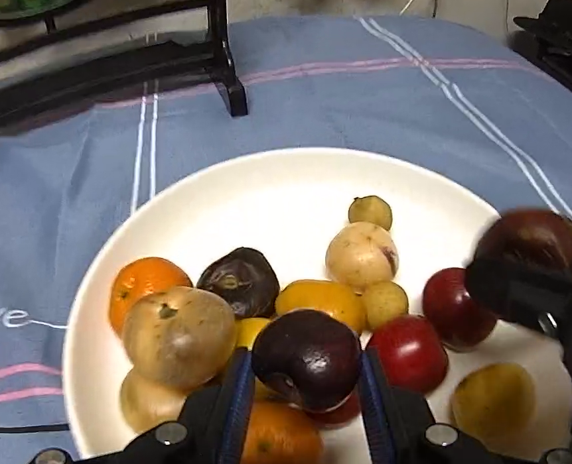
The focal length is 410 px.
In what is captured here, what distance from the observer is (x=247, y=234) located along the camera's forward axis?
0.821ft

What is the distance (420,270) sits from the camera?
0.23 m

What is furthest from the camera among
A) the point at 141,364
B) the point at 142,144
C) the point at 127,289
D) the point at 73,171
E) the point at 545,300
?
the point at 142,144

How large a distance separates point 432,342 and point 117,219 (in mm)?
221

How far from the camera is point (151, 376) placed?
137 mm

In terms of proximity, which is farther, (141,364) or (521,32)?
(521,32)

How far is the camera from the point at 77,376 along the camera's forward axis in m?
0.16

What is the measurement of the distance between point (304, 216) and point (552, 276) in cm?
17.6

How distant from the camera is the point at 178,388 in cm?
14.3

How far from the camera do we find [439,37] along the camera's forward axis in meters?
0.50

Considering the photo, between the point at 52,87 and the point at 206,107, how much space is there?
0.17m

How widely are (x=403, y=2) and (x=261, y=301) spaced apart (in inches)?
43.68

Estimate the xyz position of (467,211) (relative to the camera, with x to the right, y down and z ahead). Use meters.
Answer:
(0.113, -0.014, 0.237)

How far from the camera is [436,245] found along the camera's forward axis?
241 mm

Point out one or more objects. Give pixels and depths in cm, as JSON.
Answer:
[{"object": "white plate", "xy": [291, 191], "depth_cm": 26.4}, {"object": "dark purple plum", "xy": [308, 360], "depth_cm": 10.4}]

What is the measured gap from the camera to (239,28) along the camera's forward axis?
1.752ft

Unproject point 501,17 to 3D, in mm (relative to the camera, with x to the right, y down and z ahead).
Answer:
(689, -711, 1060)

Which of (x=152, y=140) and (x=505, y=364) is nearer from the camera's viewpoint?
(x=505, y=364)
